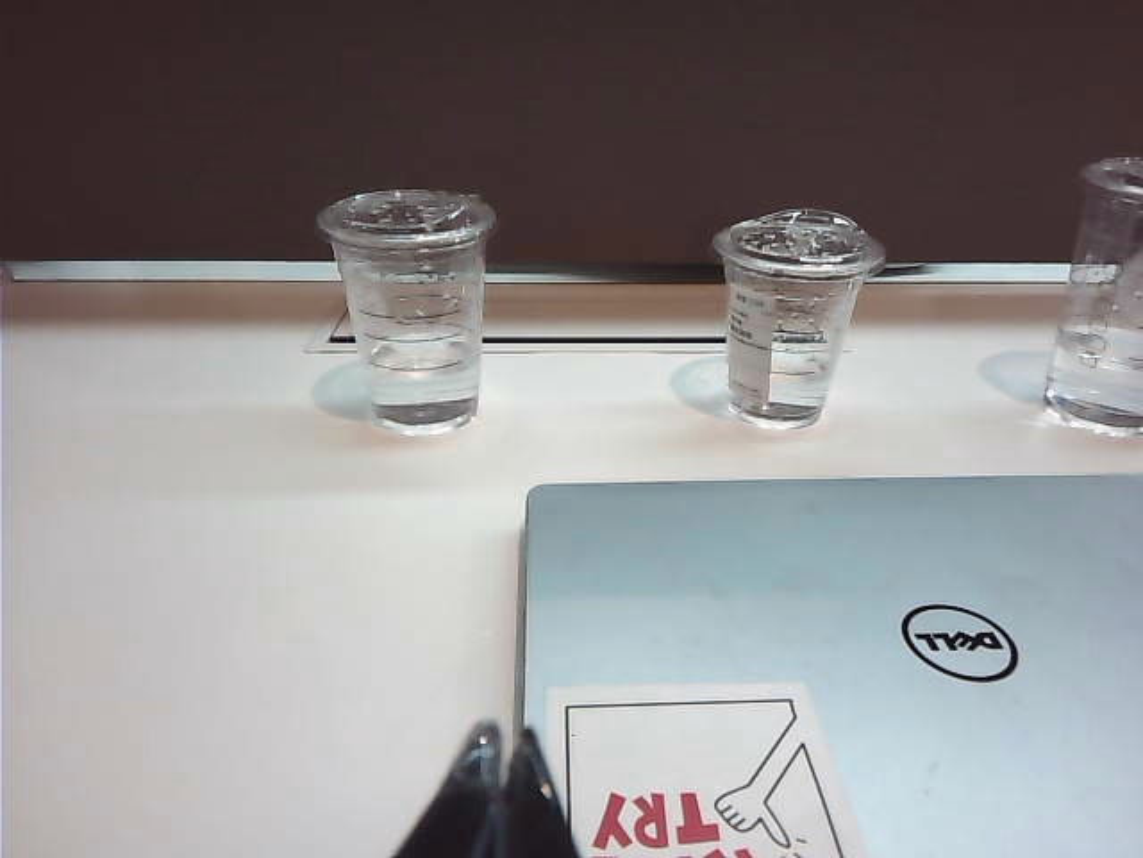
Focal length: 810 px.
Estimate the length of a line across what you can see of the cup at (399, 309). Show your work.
Actual span ≈ 14.0 cm
Opposite edges: (391, 429), (408, 190)
Span in pixels = √((408 − 391)² + (429 − 190)²) = 240 px
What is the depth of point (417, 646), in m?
0.331
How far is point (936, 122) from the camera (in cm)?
66.5
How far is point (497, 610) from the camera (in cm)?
35.0
